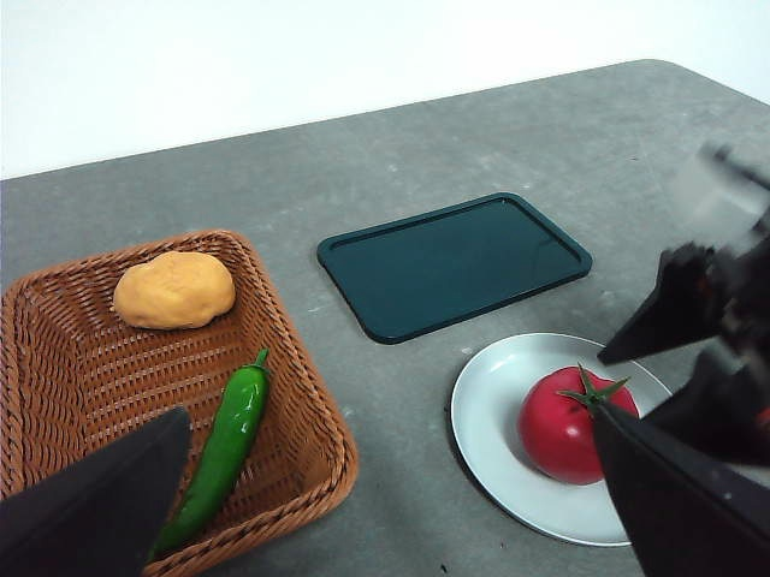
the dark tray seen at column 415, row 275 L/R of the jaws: right
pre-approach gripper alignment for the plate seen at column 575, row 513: 4.9 in to the right, 8.3 in down
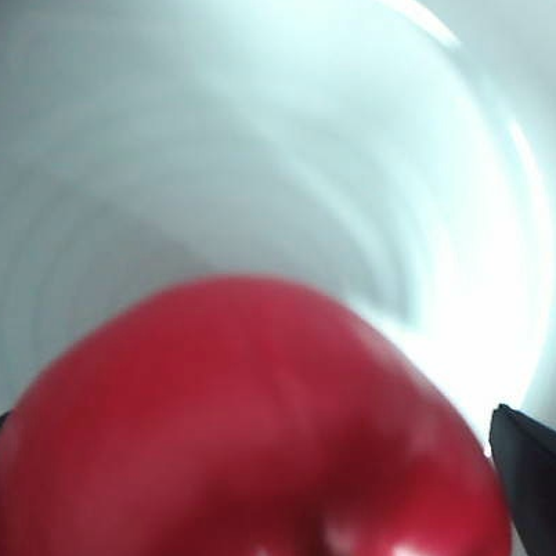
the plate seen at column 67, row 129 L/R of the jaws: left
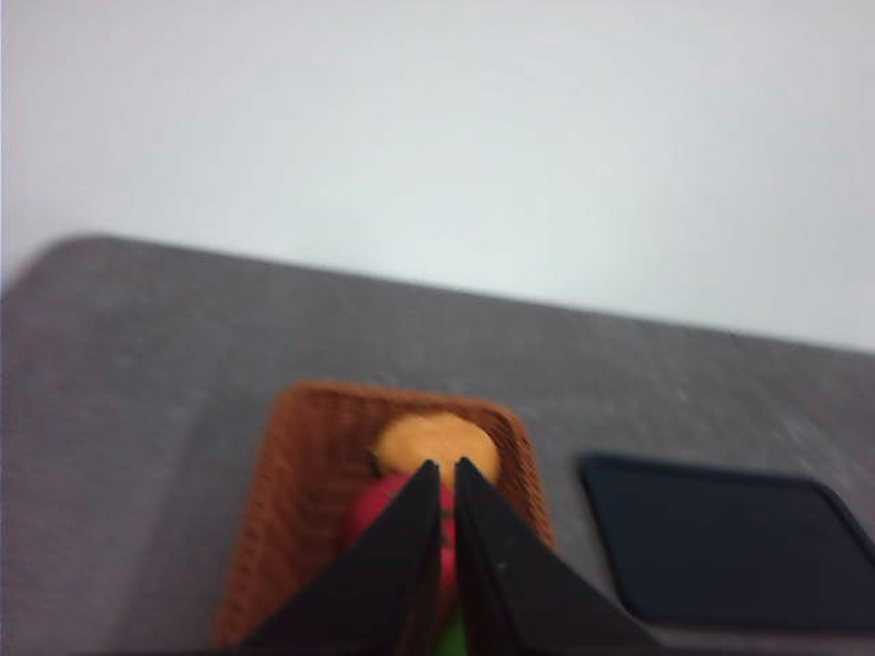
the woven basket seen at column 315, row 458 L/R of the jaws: left
